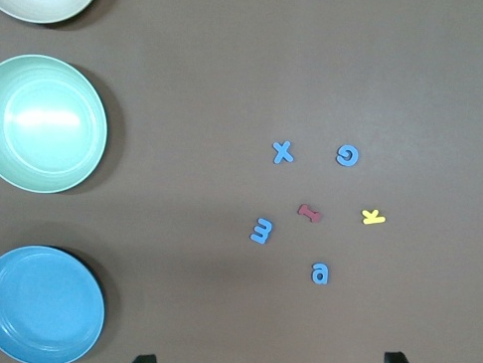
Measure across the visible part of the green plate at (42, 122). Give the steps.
True size: about 19.8 cm
Edge pixels: (42, 56), (42, 192)
Apparent size = 192 - 56 = 136 px
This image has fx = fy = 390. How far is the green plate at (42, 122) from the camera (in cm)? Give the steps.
Depth = focal length * true size / apparent size = 390 * 19.8 / 136 = 56.8 cm
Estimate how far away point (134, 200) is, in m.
0.598
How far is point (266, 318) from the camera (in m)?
0.623
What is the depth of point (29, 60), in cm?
55.0
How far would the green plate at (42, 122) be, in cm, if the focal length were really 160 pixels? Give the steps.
Depth = focal length * true size / apparent size = 160 * 19.8 / 136 = 23.3 cm
